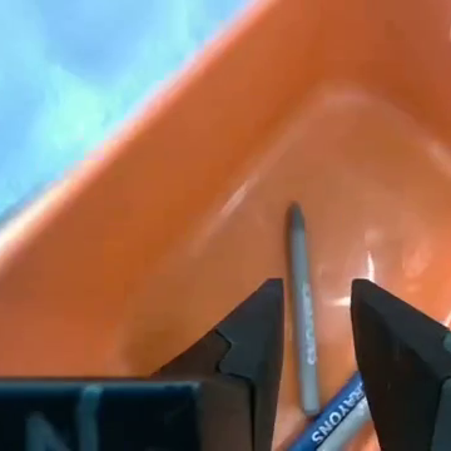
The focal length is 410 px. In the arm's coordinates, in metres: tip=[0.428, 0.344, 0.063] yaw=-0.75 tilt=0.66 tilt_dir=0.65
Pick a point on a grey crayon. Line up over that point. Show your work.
Grey crayon: pixel (301, 301)
Where the gripper would land: (293, 319)
Error right in the image ≈ 0.003 m
Error up in the image ≈ 0.007 m
Image right, in the arm's axes = (cos(yaw), sin(yaw)) = (cos(-0.75), sin(-0.75)) = (0.732, -0.682)
Image up, in the arm's axes = (-sin(yaw), cos(yaw)) = (0.682, 0.732)
Move = error right × image right + error up × image up = 0.003 × (0.732, -0.682) + 0.007 × (0.682, 0.732) = (0.007, 0.003) m
Goal = tip + move = (0.428, 0.344) + (0.007, 0.003) = (0.435, 0.347) m
Length of the move = √(0.007² + 0.003²) = 0.008 m
Already lined up (within 0.02 m)? 0.008 < 0.02, so yes
